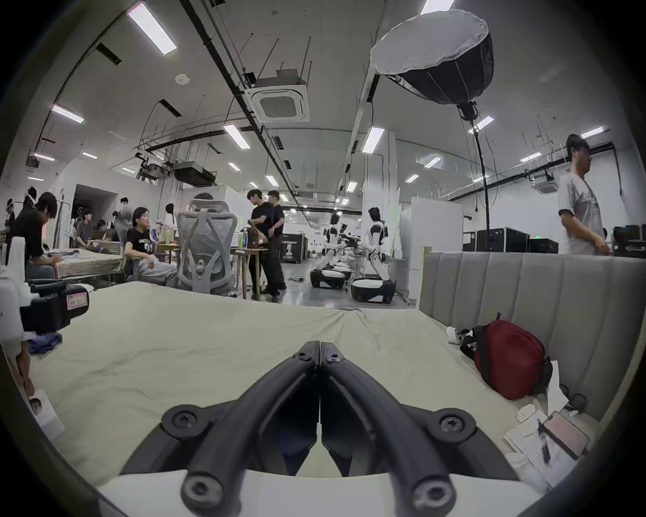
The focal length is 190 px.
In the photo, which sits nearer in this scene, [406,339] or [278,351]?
[278,351]

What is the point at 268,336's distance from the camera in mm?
617

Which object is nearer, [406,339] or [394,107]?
[406,339]

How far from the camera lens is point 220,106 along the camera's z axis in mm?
3636

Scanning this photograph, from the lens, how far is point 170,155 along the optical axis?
16.215 ft

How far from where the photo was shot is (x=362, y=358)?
20.08 inches

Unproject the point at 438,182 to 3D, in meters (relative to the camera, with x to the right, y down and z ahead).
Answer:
(4.465, -2.944, 6.169)

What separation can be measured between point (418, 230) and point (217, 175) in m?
7.23

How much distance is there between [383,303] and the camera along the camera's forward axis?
2825 millimetres

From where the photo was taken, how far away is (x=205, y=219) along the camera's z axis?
1.24 meters

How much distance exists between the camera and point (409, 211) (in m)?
3.13

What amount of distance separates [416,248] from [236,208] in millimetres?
6123

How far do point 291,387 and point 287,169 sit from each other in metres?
8.23

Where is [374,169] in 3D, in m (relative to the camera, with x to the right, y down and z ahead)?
(1.689, -2.913, 5.706)

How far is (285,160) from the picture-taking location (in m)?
6.83

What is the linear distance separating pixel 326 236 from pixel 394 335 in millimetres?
3252

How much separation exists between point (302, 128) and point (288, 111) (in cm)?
325.8

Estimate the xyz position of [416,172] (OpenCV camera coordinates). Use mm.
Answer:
(3436, -3153, 6047)

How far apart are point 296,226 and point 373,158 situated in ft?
13.20

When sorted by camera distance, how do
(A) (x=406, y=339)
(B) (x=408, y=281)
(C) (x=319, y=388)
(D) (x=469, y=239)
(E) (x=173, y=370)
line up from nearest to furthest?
(C) (x=319, y=388) < (E) (x=173, y=370) < (A) (x=406, y=339) < (B) (x=408, y=281) < (D) (x=469, y=239)

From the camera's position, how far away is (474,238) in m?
3.45

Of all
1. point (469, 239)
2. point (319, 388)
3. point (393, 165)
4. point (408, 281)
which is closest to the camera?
point (319, 388)

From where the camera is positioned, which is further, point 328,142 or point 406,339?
point 328,142
